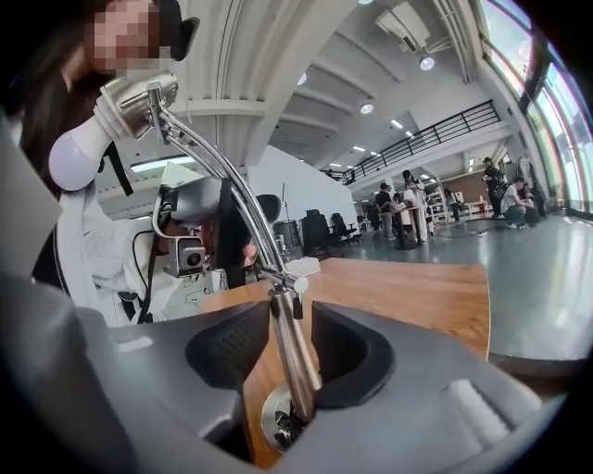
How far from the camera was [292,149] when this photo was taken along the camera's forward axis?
6715mm

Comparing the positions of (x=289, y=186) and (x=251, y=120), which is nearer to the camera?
(x=251, y=120)

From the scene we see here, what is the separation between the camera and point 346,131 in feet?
20.43

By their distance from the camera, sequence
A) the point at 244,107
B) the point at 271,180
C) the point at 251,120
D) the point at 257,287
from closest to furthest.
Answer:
the point at 257,287
the point at 244,107
the point at 251,120
the point at 271,180

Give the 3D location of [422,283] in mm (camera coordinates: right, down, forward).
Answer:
(491, 197, 412)

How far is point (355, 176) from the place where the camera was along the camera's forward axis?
22.261ft

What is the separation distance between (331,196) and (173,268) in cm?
492.7

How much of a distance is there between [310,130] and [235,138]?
5425 mm

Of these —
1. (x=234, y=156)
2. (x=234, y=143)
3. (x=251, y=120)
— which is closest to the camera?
(x=251, y=120)

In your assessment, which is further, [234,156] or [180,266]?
[234,156]

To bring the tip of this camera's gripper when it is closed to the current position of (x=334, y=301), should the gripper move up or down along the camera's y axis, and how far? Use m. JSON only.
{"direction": "down", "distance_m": 0.210}

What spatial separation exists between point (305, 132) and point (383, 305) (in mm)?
7789

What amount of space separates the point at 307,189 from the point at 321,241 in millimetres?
1759

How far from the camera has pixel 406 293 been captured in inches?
15.78

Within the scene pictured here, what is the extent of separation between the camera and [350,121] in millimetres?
5880

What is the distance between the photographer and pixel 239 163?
3.07 metres

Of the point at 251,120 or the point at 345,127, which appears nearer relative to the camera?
the point at 251,120

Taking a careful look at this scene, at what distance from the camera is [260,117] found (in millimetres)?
1699

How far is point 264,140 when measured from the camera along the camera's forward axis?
2.14 meters

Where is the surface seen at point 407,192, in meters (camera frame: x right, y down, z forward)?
(2.295, -0.839, 2.351)

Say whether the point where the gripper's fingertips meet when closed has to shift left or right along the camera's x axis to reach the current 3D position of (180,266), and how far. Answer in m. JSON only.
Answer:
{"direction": "left", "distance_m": 0.126}

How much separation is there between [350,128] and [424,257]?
7306mm

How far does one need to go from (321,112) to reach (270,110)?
543.2 cm

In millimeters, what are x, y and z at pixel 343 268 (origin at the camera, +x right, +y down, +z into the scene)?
(304, 227, 840)

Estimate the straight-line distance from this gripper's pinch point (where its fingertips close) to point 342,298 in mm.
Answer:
481

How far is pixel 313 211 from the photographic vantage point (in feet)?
10.91

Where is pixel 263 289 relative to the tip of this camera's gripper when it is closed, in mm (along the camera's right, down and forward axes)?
(-177, 276, 666)
